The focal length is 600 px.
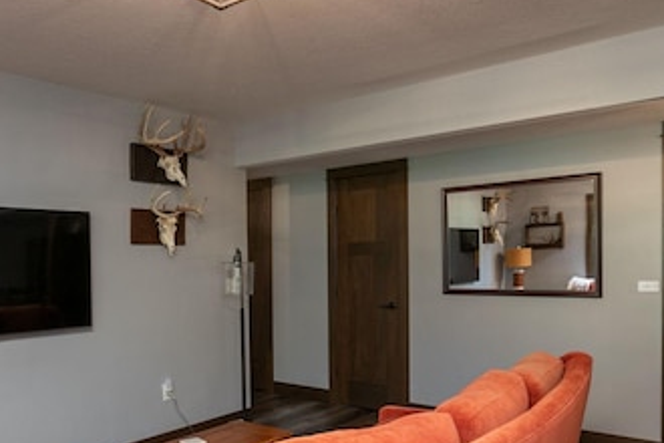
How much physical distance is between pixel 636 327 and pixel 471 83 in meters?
2.03

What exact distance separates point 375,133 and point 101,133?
1.82 metres

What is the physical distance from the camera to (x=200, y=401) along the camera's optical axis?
14.3 ft

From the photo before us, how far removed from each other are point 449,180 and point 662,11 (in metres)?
2.14

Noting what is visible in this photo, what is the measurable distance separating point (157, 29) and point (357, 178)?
303 centimetres

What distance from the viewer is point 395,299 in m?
5.40

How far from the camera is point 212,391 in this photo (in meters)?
4.48

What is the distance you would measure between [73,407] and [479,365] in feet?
10.3

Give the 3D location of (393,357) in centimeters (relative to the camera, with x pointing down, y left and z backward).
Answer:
(120, -51, -538)

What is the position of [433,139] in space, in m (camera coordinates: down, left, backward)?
(-0.52, -0.63, -4.32)

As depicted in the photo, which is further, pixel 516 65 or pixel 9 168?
pixel 516 65

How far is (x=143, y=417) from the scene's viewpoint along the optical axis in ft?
12.8

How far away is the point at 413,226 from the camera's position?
5.36m

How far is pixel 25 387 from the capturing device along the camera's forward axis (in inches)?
125

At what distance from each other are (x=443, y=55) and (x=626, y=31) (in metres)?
0.85

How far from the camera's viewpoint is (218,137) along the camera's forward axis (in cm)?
471

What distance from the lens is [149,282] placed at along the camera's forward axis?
13.3 feet

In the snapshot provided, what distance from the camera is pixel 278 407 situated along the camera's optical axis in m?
5.44

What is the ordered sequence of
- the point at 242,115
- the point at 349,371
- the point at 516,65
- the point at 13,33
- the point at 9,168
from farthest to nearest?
the point at 349,371, the point at 242,115, the point at 516,65, the point at 9,168, the point at 13,33

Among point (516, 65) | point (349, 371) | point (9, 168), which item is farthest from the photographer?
point (349, 371)

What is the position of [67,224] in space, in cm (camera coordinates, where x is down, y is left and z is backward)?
(1, 161, -345)

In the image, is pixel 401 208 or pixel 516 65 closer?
pixel 516 65
